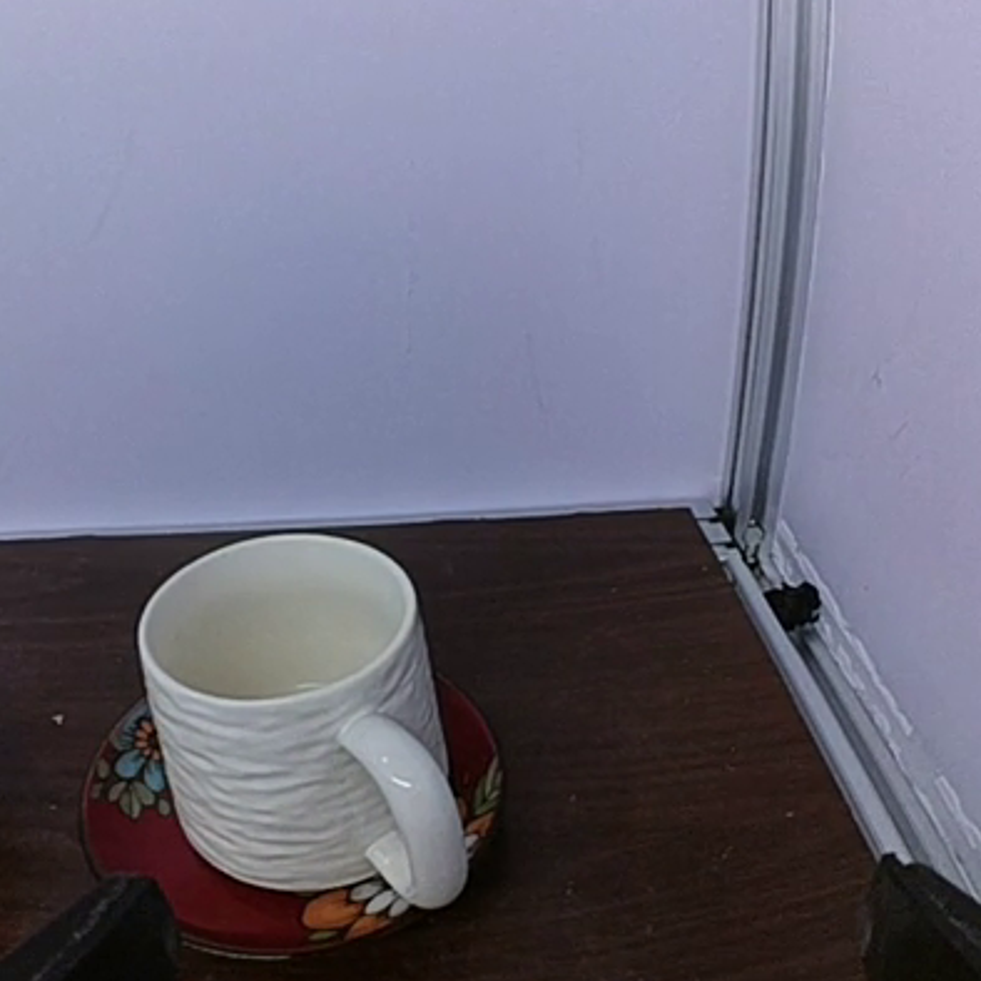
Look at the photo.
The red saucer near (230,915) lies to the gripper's left.
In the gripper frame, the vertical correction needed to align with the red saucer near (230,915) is 14.0 centimetres down.
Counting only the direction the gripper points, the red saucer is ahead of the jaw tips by 10.1 centimetres.
